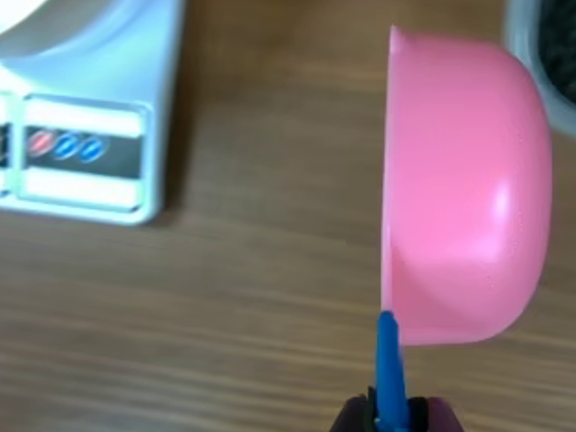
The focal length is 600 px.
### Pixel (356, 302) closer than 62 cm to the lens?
Yes

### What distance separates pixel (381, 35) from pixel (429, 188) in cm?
23.3

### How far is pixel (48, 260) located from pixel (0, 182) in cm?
4.9

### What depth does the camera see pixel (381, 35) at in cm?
32.2

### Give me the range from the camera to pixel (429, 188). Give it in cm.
10.9

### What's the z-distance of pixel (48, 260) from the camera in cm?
36.5

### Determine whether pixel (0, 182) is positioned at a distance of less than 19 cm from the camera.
No

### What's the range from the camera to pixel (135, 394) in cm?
35.6

